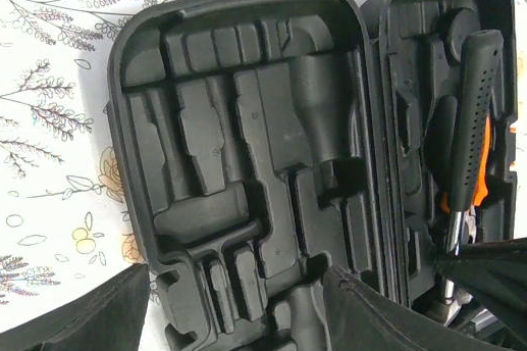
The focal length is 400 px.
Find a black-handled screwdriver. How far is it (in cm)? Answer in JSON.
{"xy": [482, 46], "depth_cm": 22.4}
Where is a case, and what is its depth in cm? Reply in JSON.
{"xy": [274, 110], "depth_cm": 20.7}
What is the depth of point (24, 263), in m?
0.175
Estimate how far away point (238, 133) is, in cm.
19.4
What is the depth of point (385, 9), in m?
0.212
